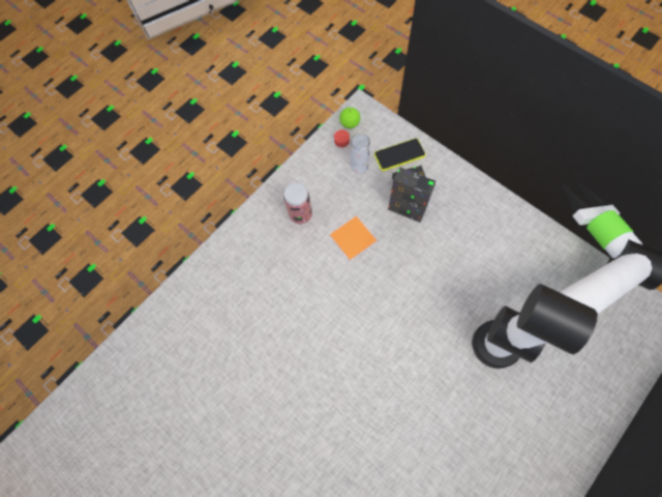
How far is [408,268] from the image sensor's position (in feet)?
4.104

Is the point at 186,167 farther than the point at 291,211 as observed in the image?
Yes

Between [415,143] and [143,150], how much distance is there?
1600 millimetres

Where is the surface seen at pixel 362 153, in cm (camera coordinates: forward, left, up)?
(125.1, -8.6, 25.7)

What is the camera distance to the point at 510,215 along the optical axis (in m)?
1.293

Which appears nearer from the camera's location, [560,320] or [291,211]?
[560,320]

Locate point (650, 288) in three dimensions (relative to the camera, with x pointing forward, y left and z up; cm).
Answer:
(107.6, -74.5, -9.3)

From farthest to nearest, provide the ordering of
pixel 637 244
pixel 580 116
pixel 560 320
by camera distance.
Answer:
pixel 580 116 → pixel 637 244 → pixel 560 320

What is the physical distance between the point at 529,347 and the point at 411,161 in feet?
2.087

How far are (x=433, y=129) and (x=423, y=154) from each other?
0.534 metres

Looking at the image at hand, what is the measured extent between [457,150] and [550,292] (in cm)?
114.4

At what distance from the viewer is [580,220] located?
1.142 m

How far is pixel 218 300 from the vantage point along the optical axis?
1240 millimetres

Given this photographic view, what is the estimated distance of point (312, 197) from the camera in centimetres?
133.7

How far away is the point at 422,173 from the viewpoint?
1.318 m

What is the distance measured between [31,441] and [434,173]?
1.270 metres

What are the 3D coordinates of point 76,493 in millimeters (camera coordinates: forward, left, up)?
(1091, 604, -579)

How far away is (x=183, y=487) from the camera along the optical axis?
1087 millimetres

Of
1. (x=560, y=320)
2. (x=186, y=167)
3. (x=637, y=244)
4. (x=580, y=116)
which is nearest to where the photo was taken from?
(x=560, y=320)

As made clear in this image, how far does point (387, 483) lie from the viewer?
1.073 metres

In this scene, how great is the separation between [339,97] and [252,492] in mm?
1958

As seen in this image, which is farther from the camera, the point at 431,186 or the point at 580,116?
the point at 580,116

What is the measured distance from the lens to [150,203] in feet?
7.482
